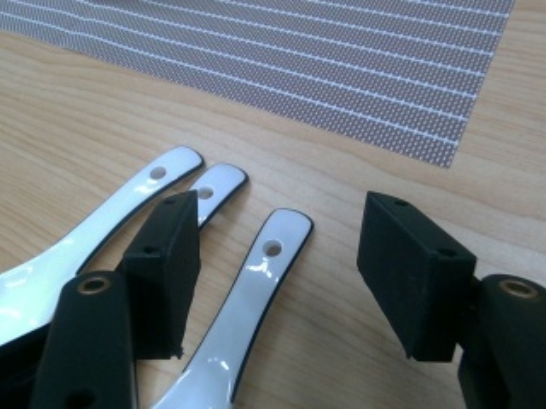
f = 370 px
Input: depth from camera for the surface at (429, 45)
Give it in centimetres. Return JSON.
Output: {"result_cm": 17.7}
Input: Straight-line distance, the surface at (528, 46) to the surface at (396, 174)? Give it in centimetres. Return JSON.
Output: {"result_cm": 8.6}
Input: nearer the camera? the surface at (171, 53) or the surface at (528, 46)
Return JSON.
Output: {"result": "surface at (528, 46)"}
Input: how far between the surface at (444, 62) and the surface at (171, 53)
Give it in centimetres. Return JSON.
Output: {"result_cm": 13.6}
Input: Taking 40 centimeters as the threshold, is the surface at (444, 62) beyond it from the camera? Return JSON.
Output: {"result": false}
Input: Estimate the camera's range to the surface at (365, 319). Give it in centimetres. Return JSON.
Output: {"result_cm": 12.8}
